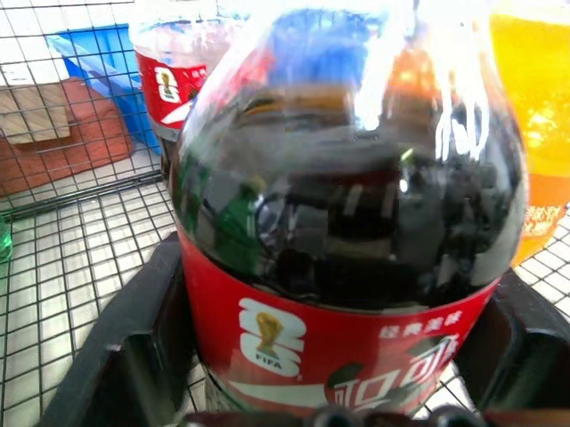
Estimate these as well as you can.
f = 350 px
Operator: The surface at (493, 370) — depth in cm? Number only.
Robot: 6.7
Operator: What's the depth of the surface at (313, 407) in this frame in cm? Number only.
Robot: 6.4
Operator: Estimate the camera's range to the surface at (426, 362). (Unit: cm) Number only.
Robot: 6.1
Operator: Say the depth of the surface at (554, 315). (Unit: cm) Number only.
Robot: 6.2
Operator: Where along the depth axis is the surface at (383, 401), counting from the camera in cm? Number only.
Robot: 6.5
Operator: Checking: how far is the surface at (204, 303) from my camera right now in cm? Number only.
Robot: 6.0
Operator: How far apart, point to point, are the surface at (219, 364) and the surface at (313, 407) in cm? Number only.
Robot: 1.9
